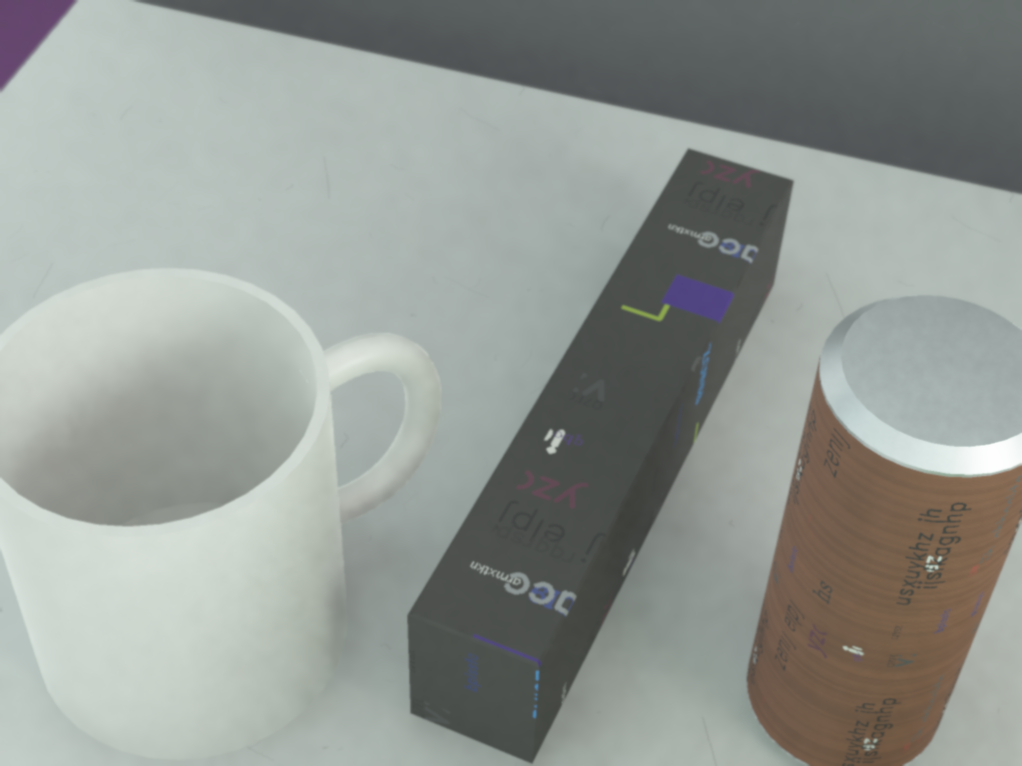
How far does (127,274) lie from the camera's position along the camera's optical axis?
43.6 centimetres

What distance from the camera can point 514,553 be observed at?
441 mm

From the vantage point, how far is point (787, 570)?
0.414 meters

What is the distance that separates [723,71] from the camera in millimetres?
670

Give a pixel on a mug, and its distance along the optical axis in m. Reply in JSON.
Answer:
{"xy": [173, 444], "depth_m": 0.484}

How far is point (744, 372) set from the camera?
0.552 metres

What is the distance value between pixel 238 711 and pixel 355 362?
9.6 centimetres

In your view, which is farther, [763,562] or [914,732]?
[763,562]

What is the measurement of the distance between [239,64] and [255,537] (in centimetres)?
30.4

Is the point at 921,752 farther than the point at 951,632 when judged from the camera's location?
Yes

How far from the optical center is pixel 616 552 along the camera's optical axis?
1.528ft

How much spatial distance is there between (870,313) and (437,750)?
169 mm

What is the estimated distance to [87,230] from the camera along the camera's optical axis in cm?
58.9

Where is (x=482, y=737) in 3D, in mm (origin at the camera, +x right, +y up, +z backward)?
(-8, -94, -455)

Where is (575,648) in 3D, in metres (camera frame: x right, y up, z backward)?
(0.017, -0.071, -0.456)

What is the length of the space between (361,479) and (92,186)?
7.43 inches

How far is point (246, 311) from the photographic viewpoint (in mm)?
439

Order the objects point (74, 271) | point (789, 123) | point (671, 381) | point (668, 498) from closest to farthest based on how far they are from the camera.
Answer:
1. point (671, 381)
2. point (668, 498)
3. point (74, 271)
4. point (789, 123)

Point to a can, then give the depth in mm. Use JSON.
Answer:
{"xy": [890, 531], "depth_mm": 374}
